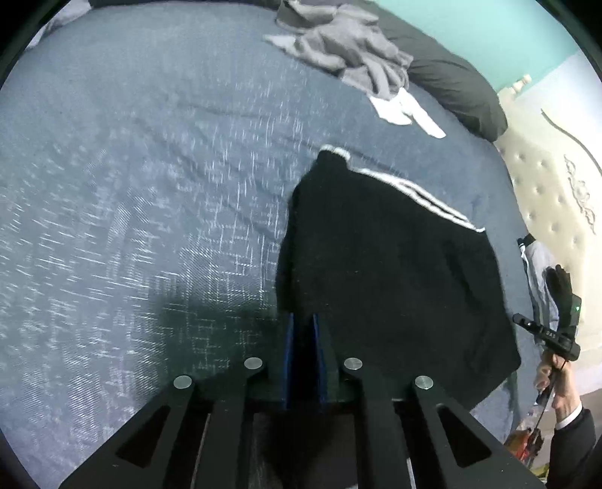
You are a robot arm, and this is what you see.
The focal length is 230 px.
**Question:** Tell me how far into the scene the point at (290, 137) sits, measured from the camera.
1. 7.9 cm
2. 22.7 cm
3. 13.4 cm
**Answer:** 2

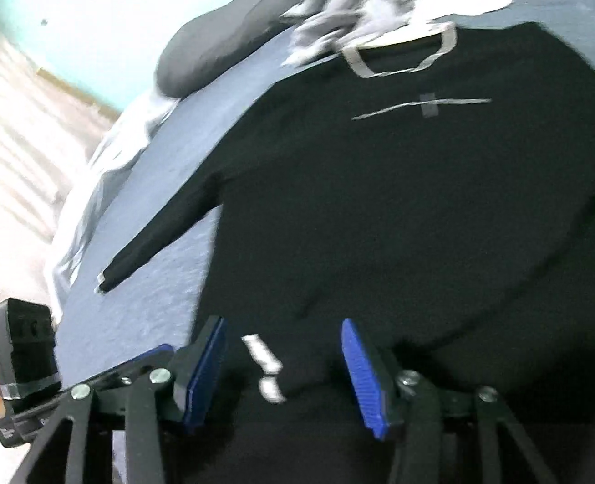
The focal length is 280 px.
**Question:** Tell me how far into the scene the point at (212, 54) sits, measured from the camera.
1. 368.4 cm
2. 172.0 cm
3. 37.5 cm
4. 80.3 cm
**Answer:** 4

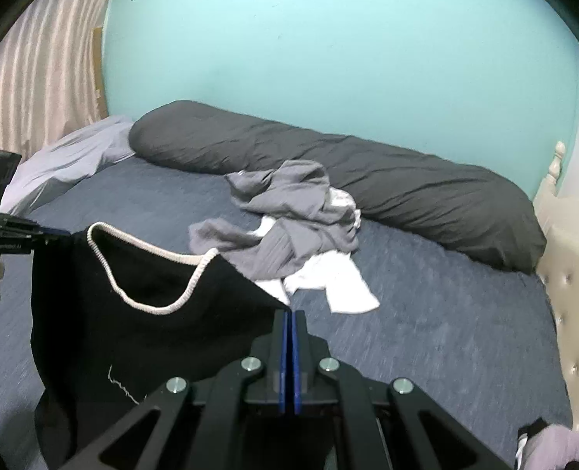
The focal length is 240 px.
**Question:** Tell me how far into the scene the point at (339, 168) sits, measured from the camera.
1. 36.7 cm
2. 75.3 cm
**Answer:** 2

